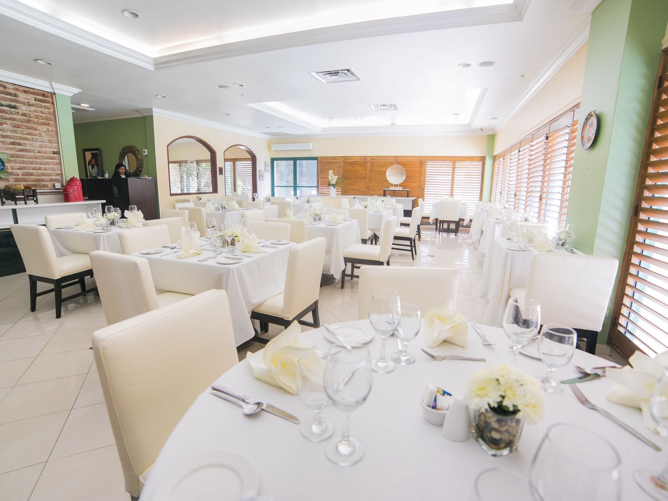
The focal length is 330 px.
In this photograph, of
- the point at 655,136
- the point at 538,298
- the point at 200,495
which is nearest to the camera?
the point at 200,495

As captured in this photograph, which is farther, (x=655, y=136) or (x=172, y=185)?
(x=172, y=185)

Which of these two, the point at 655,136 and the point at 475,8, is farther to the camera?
the point at 475,8

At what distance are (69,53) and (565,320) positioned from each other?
6.21 metres

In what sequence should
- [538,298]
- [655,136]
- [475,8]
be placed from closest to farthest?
[538,298], [655,136], [475,8]

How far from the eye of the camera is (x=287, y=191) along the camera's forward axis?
489 inches

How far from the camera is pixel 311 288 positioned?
248cm

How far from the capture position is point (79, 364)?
7.98 ft

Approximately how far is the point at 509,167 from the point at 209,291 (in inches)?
315

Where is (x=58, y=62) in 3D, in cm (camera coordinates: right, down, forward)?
(-389, -265, 466)

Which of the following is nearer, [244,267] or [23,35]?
[244,267]

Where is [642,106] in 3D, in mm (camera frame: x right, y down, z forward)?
(2378, -1114, 2543)

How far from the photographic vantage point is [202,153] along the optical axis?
1278 cm

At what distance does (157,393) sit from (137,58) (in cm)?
517

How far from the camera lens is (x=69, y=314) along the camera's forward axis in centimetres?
328

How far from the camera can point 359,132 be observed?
34.8 ft

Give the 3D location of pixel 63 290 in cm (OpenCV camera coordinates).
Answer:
(-323, 48, 394)

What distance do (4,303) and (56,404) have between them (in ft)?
8.02

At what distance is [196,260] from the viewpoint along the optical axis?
93.4 inches

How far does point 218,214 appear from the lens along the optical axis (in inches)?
237

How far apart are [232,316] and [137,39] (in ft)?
14.4

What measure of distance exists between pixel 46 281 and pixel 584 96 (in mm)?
5541

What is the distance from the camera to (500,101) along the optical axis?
6.38 m
